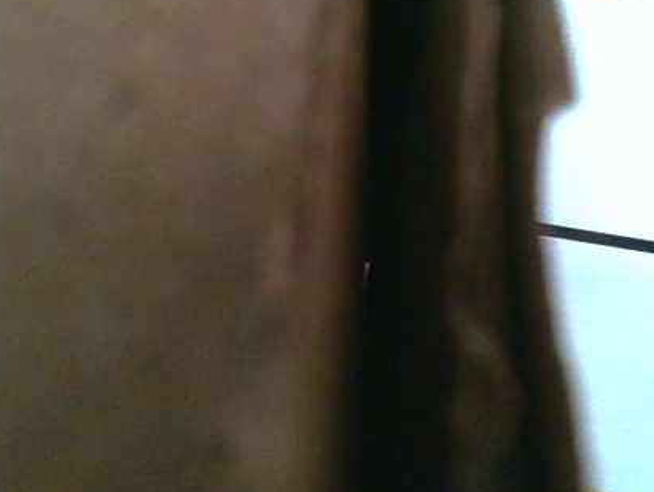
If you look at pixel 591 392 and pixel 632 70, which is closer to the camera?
pixel 591 392

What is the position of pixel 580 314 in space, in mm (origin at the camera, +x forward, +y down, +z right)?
(175, 19, 71)

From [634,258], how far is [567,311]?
0.027 metres

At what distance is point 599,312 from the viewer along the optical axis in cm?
17.5

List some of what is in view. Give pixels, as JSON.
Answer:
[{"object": "paper box", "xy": [99, 206]}]

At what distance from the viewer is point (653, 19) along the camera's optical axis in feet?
0.694

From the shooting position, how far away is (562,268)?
18.0 cm

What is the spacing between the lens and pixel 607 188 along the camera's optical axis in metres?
0.188

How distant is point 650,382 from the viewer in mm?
167

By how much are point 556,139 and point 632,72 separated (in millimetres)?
39

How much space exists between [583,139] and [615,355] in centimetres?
6.8

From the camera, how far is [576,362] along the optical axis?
17.0 cm

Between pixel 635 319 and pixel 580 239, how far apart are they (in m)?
0.027

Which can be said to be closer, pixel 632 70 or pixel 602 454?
pixel 602 454

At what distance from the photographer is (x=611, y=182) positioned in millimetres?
189

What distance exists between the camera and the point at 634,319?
17.4 cm

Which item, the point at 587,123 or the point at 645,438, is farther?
the point at 587,123

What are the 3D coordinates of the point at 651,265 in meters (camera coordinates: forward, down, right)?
(0.179, 0.005, 0.094)
